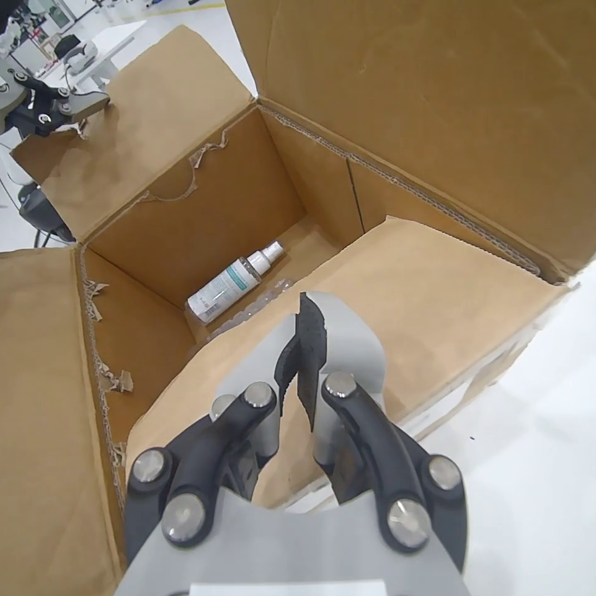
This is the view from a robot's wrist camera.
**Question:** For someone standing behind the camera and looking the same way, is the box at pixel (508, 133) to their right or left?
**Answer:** right

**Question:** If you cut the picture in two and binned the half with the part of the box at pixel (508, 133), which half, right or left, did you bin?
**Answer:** right

